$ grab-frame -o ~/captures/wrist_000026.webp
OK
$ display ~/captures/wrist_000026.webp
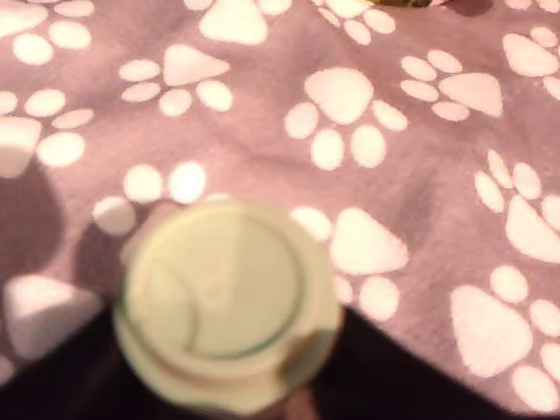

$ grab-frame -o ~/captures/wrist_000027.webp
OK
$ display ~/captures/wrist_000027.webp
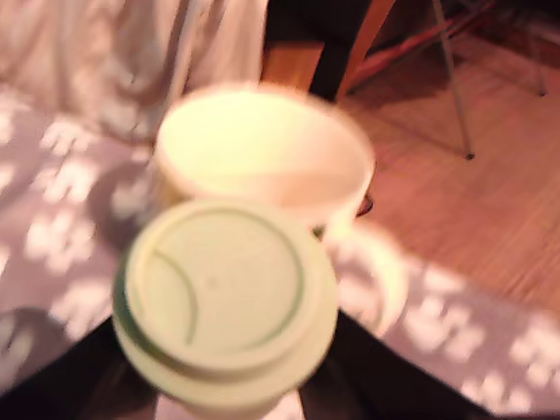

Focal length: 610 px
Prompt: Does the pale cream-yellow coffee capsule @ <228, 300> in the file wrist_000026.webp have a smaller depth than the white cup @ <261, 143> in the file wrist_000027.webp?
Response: yes

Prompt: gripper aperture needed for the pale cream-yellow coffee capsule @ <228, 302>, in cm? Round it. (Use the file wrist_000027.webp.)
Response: around 3cm

